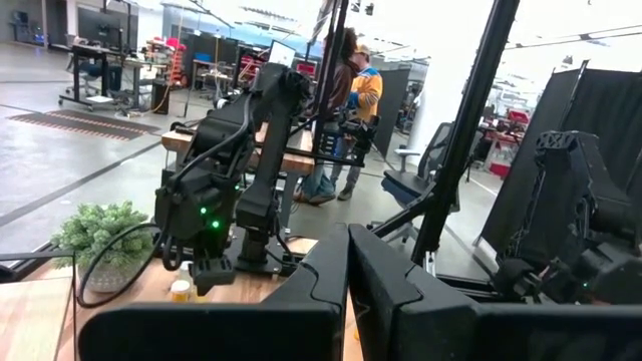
camera range to pixel x=260, y=27 = 4.80 m
pixel x=21, y=160 z distance from camera = 2.84 m
distance camera to pixel x=48, y=20 = 4.76 m
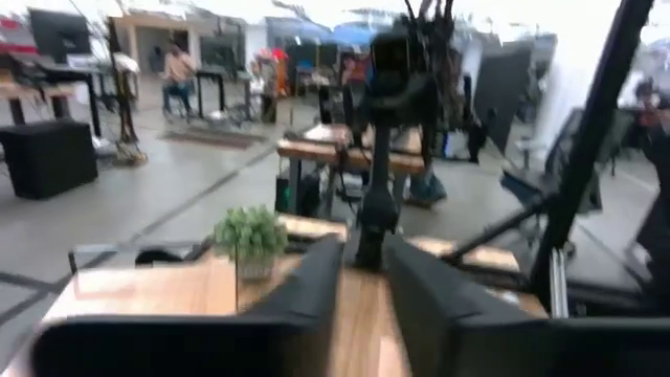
camera range to pixel x=332, y=265 = 0.08 m
pixel x=227, y=119 z distance from camera = 5.55 m
distance camera to pixel x=67, y=48 = 3.39 m
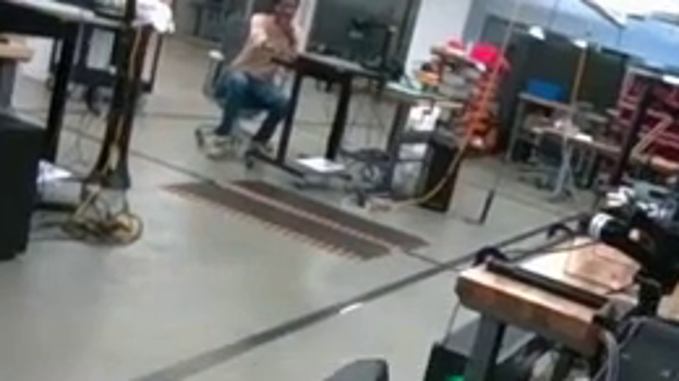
camera range to pixel x=288, y=217 = 5.28 m
pixel x=534, y=14 z distance from camera = 5.44 m
distance camera to pixel x=283, y=56 = 5.85 m
